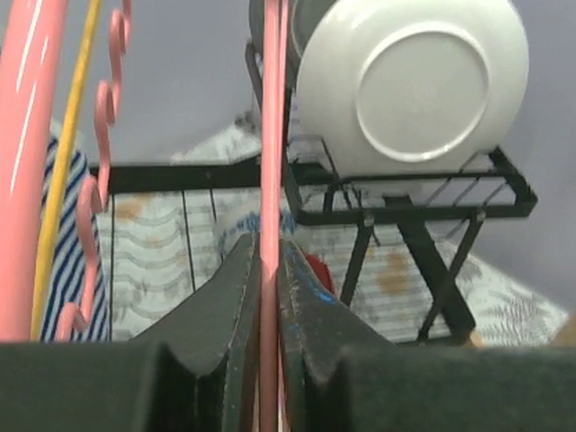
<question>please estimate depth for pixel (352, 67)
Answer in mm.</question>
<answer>417 millimeters.</answer>
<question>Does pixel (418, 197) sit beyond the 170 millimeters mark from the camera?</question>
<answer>Yes.</answer>
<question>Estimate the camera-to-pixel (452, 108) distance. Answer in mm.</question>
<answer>444 millimeters.</answer>
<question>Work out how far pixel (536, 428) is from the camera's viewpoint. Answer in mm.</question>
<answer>31 millimeters.</answer>
